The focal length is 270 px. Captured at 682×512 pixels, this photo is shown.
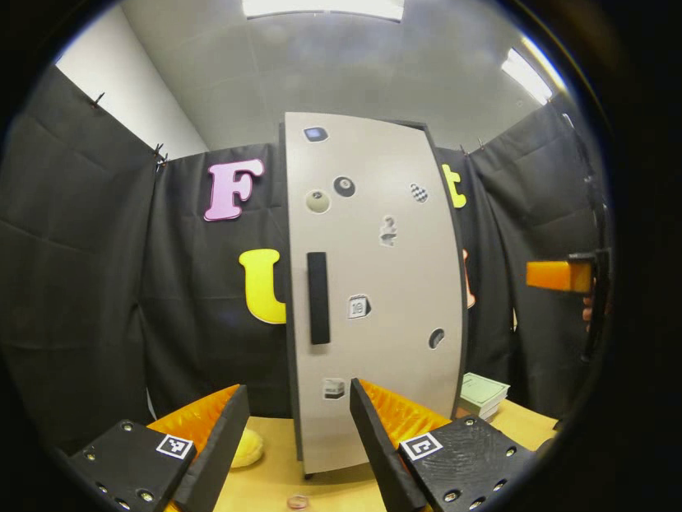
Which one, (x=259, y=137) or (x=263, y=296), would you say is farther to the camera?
(x=259, y=137)

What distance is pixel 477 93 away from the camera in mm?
2074

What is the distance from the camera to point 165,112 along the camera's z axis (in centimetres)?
188.9

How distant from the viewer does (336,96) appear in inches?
93.52

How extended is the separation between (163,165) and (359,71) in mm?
2135

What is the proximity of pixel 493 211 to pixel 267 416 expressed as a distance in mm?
1612

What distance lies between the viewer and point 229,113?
2.49 metres

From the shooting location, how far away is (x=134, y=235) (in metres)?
1.02

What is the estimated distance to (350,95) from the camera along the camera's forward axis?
2351 mm

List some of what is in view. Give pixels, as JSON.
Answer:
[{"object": "tall grey cabinet", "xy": [378, 287]}, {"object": "table", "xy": [266, 493]}]

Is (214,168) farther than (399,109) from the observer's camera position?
No

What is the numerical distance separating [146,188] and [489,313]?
1.97 meters

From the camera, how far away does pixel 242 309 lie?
0.98 meters

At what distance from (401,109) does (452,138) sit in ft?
2.88

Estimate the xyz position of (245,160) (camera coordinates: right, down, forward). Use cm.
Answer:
(-49.7, -58.9, 125.8)

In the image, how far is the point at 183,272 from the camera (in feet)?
3.35

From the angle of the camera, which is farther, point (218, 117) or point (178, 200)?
point (218, 117)

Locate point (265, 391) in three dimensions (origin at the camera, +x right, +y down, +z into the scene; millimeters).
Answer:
(-287, 635, 908)
